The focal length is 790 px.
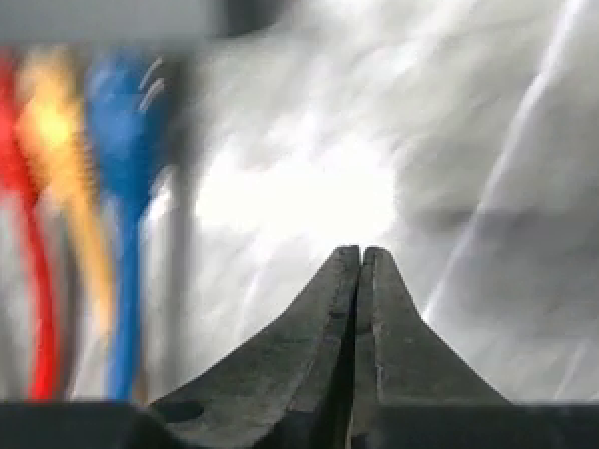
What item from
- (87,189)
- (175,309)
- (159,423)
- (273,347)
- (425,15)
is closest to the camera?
(159,423)

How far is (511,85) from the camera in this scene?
0.506 ft

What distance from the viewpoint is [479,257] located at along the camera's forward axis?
169 mm

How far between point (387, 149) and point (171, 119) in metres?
0.050

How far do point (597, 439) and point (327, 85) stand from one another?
0.139 meters

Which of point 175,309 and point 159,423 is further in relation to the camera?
point 175,309

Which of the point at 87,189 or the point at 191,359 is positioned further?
the point at 191,359

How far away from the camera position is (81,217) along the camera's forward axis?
7.11 inches

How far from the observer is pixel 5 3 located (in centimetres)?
15.4

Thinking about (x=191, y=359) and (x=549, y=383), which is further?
(x=191, y=359)

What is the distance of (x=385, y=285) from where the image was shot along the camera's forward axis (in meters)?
0.122

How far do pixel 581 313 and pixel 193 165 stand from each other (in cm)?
9.2

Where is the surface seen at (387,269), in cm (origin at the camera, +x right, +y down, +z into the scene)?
(1.5, 0.7, 13.2)

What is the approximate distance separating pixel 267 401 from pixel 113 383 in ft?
0.411

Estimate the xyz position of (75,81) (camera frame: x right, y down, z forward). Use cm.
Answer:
(-4.6, -3.0, 16.8)

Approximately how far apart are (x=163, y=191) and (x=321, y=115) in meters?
0.043

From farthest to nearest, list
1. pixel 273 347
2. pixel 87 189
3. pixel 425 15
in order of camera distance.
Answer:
pixel 87 189 > pixel 425 15 > pixel 273 347

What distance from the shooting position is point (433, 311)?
0.578 ft

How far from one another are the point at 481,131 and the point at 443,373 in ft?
0.272

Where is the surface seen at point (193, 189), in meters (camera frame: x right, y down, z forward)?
(-0.024, -0.008, 0.184)

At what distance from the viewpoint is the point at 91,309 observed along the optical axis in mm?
204

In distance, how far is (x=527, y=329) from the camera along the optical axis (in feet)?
0.560

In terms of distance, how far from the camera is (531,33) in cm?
15.0
